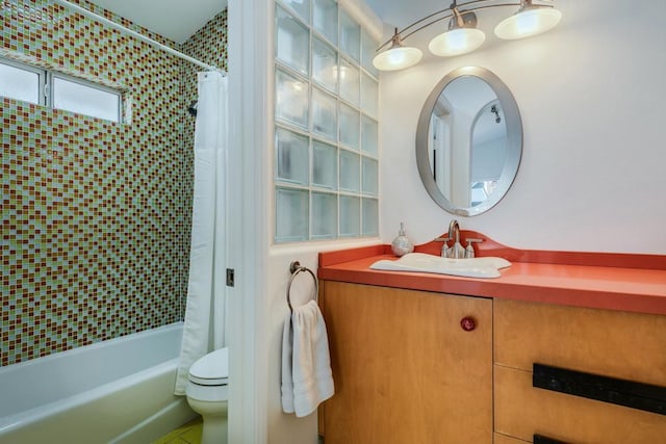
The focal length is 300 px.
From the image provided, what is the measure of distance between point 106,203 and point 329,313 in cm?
184

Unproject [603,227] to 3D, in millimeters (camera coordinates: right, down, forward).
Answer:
(1142, 22, 1280)

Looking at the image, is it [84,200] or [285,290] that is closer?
[285,290]

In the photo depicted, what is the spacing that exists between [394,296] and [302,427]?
2.17 feet

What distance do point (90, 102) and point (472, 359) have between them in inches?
109

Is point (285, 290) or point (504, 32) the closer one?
point (285, 290)

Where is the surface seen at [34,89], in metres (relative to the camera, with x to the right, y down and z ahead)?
(-1.88, -0.83, 1.91)

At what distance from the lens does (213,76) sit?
1907mm

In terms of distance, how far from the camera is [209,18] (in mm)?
2350

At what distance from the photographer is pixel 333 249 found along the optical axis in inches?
53.9

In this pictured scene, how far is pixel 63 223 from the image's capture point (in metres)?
1.91

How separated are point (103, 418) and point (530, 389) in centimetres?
175

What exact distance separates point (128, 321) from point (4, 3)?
6.75 feet

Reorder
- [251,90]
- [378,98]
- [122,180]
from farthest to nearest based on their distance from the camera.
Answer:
[122,180]
[378,98]
[251,90]

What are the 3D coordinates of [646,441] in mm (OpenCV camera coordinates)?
(799, 559, 771)

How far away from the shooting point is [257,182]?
1.02 m

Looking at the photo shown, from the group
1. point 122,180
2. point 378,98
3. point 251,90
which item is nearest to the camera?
point 251,90

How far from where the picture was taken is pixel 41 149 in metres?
1.83

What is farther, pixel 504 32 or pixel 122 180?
pixel 122 180

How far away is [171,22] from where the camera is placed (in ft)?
7.63

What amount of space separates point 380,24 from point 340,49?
0.46 metres

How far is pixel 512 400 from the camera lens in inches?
36.4

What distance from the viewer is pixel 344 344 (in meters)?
1.23
